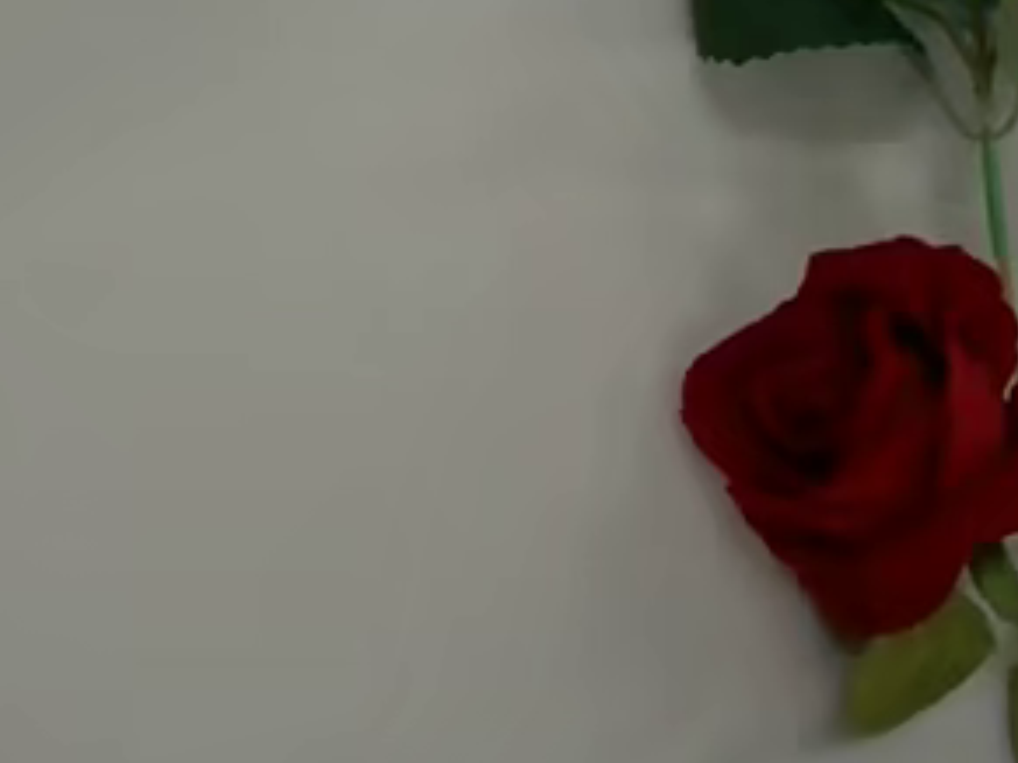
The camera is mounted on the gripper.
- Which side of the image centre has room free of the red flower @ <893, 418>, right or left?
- Left
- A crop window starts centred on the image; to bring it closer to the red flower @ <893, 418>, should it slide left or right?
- Right
